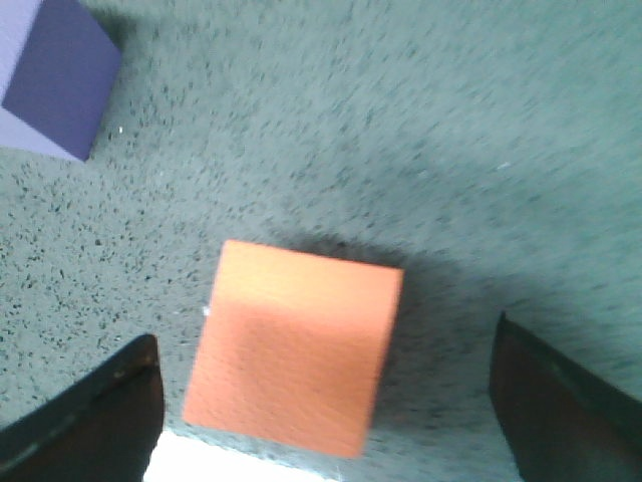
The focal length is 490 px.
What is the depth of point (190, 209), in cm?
23.3
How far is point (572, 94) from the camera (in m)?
0.23
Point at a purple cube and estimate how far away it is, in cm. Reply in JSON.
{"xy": [58, 59], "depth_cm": 20.4}
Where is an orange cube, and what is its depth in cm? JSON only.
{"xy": [295, 341], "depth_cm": 15.6}
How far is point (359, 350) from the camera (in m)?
0.15
